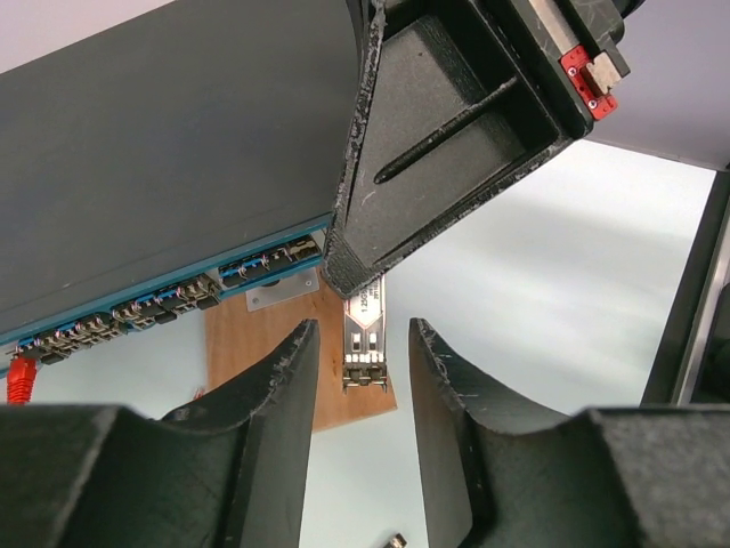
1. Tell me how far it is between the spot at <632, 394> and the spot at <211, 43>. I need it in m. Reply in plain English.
Measured in 3D, the distance from the spot at <632, 394> to the spot at <211, 43> is 0.516m.
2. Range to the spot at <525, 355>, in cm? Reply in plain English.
From where the picture was taken, the spot at <525, 355> is about 50.0cm away.
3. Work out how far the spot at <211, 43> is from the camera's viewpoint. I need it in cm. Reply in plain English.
Along the camera's viewing axis, the spot at <211, 43> is 35.1cm out.
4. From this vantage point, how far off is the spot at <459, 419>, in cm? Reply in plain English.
The spot at <459, 419> has a depth from the camera of 7.2cm.
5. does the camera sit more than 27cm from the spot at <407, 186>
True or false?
False
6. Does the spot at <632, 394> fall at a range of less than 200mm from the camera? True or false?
False
